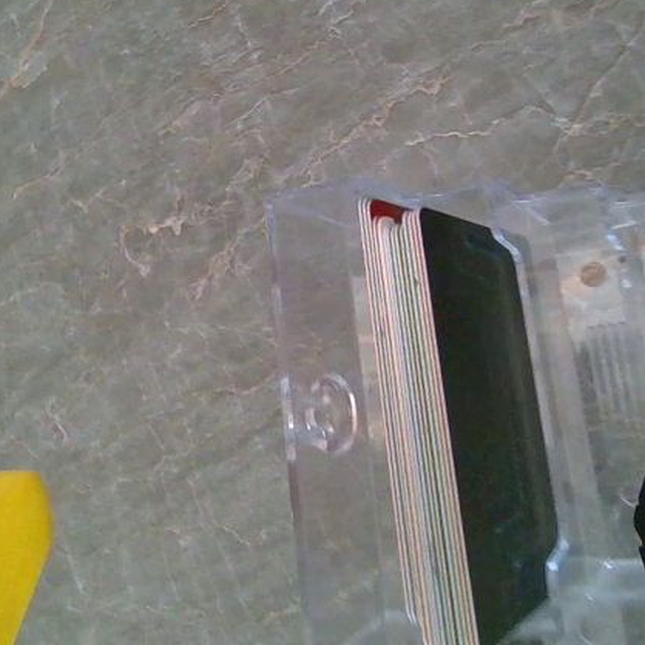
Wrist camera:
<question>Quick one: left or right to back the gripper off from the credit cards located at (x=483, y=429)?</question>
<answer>left</answer>
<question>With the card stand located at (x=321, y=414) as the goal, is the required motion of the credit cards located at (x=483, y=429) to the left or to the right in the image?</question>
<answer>left</answer>
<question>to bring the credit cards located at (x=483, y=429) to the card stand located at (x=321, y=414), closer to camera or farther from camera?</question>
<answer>farther</answer>
